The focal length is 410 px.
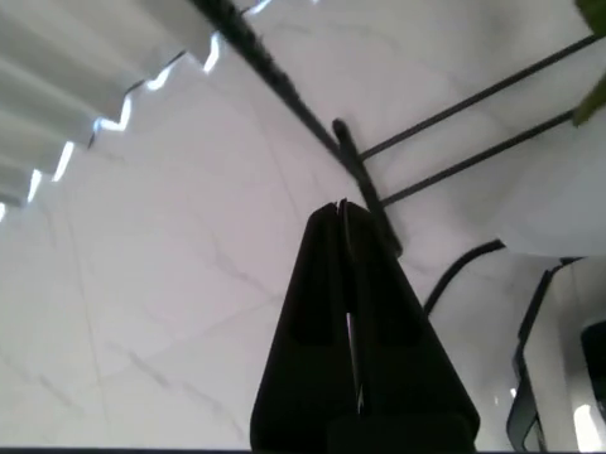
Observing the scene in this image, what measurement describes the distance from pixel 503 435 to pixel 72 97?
151.8 cm

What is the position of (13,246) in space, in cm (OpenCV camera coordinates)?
(-112.2, 7.6, 157.2)

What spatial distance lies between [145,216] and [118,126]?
380 millimetres

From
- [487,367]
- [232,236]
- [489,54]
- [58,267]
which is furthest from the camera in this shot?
[58,267]

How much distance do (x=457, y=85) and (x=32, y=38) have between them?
1188 mm

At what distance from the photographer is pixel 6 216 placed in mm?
1612

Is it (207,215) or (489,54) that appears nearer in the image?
(489,54)

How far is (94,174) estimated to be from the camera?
58.26 inches

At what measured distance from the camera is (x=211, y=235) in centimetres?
125.0

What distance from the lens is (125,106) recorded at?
4.858 feet

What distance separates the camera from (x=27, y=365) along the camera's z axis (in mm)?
1418

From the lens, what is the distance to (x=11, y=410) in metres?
1.39

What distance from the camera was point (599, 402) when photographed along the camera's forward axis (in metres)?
0.63

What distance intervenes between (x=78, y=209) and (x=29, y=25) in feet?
2.00

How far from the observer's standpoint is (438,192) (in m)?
1.02

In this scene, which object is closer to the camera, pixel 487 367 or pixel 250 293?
pixel 487 367

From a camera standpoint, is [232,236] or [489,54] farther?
[232,236]

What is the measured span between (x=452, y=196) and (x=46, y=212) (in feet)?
4.72

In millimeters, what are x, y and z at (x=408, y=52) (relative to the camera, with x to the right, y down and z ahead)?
(293, -485, 1136)

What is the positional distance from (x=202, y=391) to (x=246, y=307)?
0.877ft

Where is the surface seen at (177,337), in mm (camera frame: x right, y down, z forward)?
(-373, 330, 1216)

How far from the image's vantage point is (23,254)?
1.54 meters

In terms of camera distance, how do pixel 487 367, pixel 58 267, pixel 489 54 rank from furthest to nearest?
pixel 58 267 → pixel 489 54 → pixel 487 367
